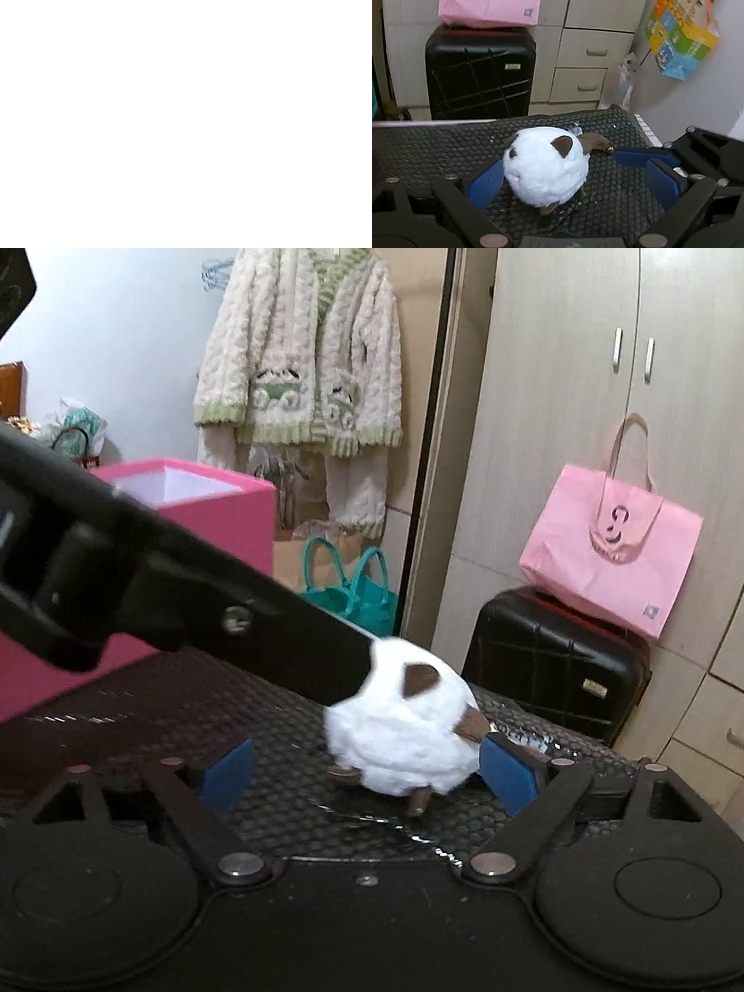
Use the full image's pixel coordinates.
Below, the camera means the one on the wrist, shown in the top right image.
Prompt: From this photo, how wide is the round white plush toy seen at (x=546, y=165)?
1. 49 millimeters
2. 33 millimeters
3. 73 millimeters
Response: 3

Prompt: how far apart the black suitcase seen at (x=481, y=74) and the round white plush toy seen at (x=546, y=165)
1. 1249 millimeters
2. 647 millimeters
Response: 2

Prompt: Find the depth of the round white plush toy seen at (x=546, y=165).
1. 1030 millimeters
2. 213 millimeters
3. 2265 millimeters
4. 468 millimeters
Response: 2

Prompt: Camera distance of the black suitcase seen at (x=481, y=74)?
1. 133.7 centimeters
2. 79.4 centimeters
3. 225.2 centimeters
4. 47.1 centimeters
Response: 2

